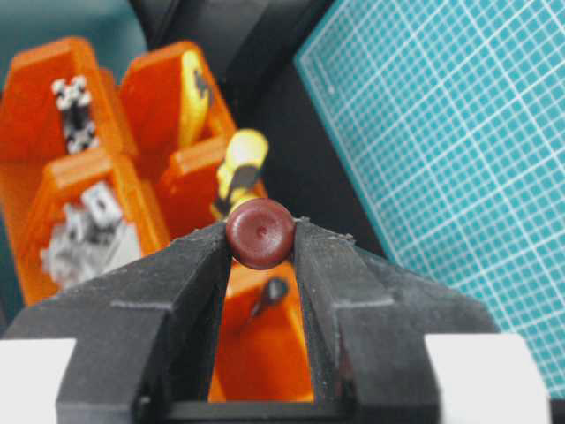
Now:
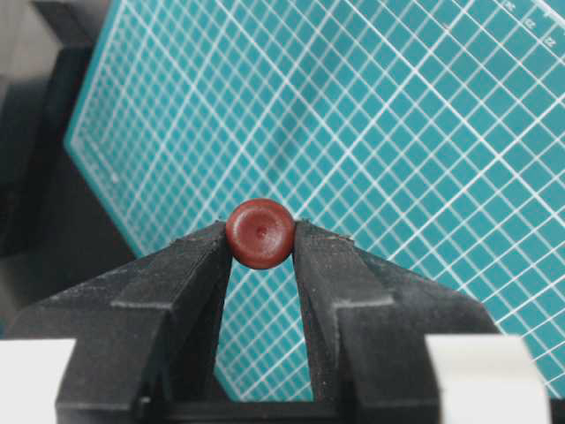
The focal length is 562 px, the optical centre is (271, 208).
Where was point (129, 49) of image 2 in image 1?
[368, 0]
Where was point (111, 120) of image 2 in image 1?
[339, 48]
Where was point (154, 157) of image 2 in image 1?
[369, 79]
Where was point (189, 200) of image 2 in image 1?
[389, 113]
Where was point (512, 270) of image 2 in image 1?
out of view
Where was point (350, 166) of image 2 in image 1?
[518, 105]
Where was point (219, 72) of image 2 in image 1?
[436, 29]
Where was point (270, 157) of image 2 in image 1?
[461, 92]
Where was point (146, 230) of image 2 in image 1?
[348, 131]
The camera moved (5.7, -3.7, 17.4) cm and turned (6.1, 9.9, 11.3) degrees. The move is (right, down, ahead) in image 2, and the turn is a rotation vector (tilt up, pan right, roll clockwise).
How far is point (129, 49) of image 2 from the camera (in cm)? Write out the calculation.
Same point in image 1: (368, 0)
Lens distortion: small
Without the rotation = (368, 0) rotated by (-6.1, -9.9, -11.3) degrees = (234, 62)
Parallax in x = 234 - 129 = 105 px
Pixels from centre = 234 - 271 = -37 px
Depth = (focal length * move right - pixels from centre * move ahead) / parallax = (562 * 5.7 - (-37) * 17.4) / 105 = (3203.4 - (-643.8)) / 105 = 3847.2 / 105 = 36.6 cm
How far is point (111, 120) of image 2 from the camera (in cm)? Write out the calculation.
Same point in image 1: (339, 48)
Lens distortion: small
Without the rotation = (339, 48) rotated by (-6.1, -9.9, -11.3) degrees = (216, 111)
Parallax in x = 216 - 111 = 105 px
Pixels from centre = 216 - 271 = -55 px
Depth = (focal length * move right - pixels from centre * move ahead) / parallax = (562 * 5.7 - (-55) * 17.4) / 105 = (3203.4 - (-957)) / 105 = 4160.4 / 105 = 39.6 cm
